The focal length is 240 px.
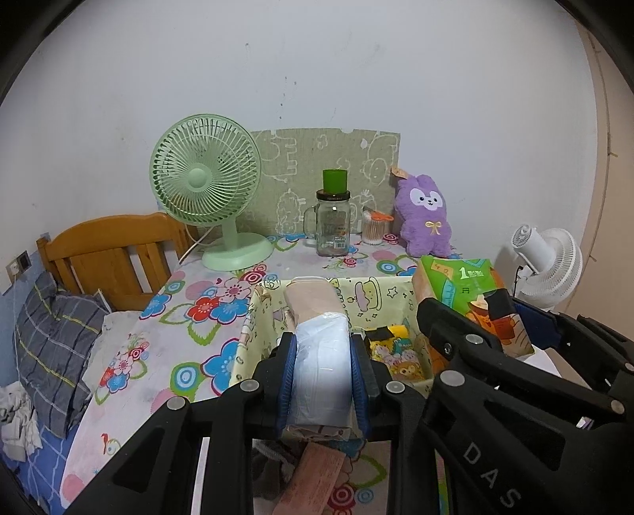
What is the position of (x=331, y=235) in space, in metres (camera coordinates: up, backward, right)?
(0.088, -0.508, 0.024)

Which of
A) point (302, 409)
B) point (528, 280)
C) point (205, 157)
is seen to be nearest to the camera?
point (302, 409)

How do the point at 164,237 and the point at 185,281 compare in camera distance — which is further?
the point at 164,237

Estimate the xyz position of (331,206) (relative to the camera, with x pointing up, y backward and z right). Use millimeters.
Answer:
(143, -481, 25)

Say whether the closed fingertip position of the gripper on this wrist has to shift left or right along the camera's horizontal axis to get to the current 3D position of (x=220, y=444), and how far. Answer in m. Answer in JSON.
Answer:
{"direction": "left", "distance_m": 0.025}

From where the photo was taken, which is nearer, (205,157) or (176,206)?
(205,157)

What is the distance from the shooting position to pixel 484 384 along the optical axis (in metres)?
0.048

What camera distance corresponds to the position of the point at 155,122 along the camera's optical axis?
0.451 m

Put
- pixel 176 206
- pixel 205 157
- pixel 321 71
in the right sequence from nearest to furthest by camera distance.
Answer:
1. pixel 205 157
2. pixel 176 206
3. pixel 321 71

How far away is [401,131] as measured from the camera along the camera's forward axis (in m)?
0.520

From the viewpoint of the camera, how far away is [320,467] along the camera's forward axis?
0.572ft

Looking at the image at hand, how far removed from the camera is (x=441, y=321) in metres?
0.098

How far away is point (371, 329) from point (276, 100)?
1.795ft

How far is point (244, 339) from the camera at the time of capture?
201mm

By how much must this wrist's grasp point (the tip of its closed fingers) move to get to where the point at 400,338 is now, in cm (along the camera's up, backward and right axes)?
(-3.2, -11.7, 8.7)

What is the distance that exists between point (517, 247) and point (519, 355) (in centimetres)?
70.1

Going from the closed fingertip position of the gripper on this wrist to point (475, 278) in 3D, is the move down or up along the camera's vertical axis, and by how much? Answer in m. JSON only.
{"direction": "up", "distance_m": 0.034}

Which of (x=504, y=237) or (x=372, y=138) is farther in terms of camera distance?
(x=504, y=237)

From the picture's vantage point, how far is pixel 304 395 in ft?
0.284

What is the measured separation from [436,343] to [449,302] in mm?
28

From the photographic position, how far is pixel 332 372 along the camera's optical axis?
0.093 meters

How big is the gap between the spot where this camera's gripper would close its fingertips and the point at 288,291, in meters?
0.032

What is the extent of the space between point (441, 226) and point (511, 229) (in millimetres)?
434

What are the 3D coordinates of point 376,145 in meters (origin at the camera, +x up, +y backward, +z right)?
(0.333, -0.541, 0.143)

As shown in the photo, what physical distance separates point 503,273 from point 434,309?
936mm

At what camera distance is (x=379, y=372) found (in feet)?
0.276

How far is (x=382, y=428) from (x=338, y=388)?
0.030m
